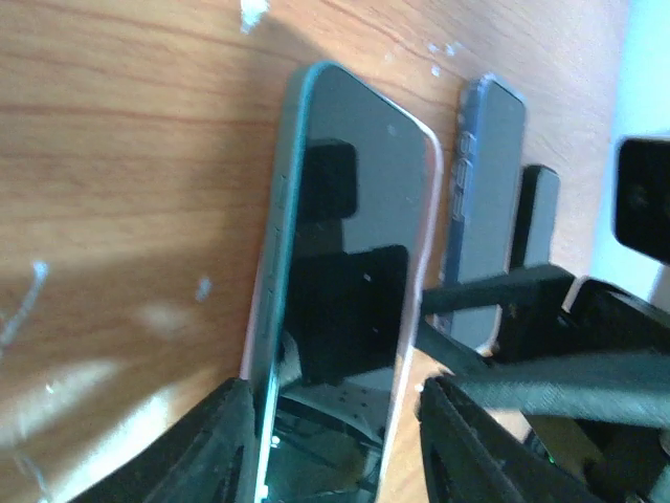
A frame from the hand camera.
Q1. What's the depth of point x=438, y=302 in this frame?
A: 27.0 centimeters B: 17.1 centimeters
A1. B

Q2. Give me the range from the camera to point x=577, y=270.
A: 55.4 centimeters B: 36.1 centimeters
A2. A

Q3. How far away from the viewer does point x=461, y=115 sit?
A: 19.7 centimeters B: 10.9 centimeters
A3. A

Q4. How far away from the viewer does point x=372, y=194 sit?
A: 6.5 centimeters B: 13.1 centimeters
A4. B

